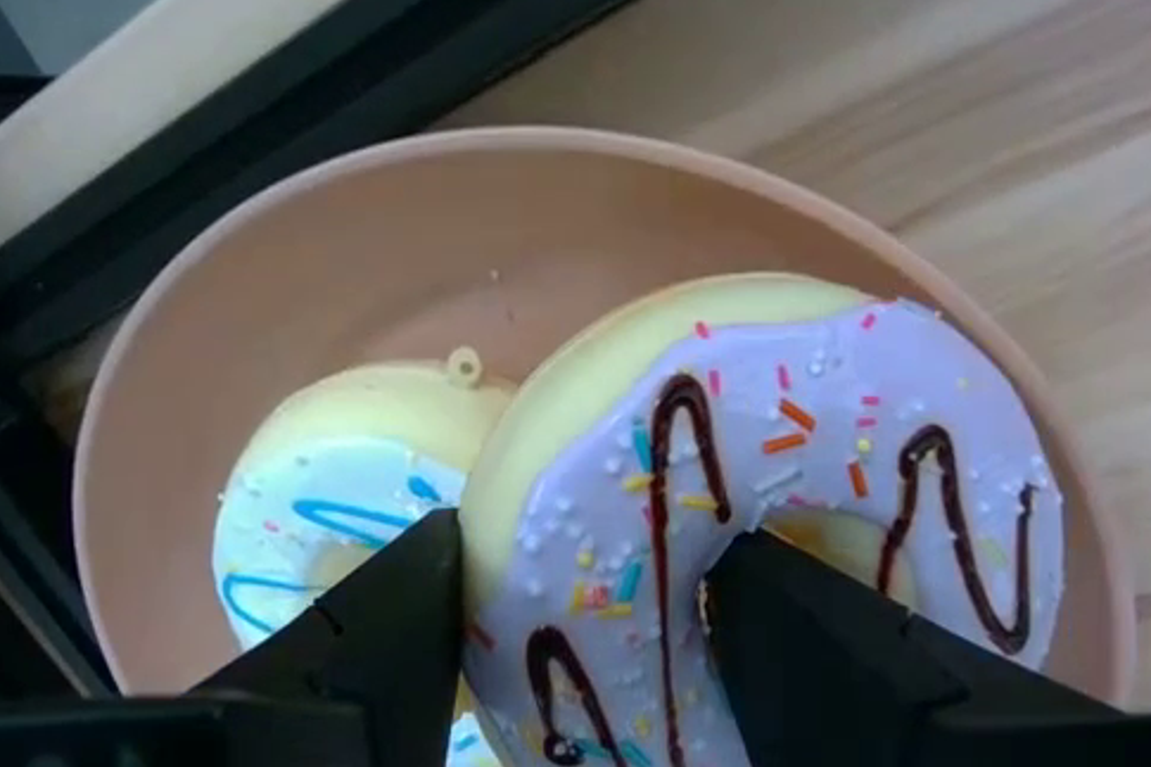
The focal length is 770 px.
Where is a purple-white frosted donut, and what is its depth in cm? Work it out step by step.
Location: (874, 454)
Endpoints: (478, 700), (1009, 381)
Apparent size = √((1009 − 478)² + (700 − 381)²) = 619 px
Physical size ≈ 7.6 cm
Depth = focal length × physical size ÷ apparent size = 770 × 7.6 ÷ 619 = 9.5 cm
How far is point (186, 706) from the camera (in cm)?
3.5
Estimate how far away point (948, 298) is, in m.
0.109
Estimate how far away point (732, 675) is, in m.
0.096
